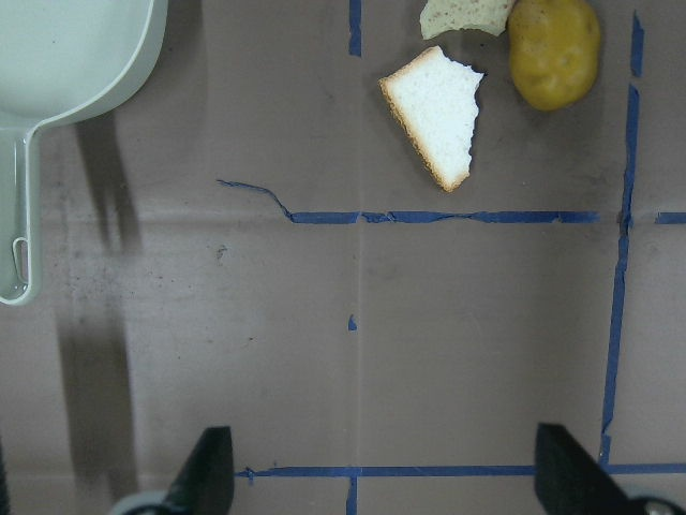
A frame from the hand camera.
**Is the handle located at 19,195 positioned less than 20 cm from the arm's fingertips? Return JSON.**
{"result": false}

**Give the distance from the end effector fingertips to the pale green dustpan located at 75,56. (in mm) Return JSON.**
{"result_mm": 410}

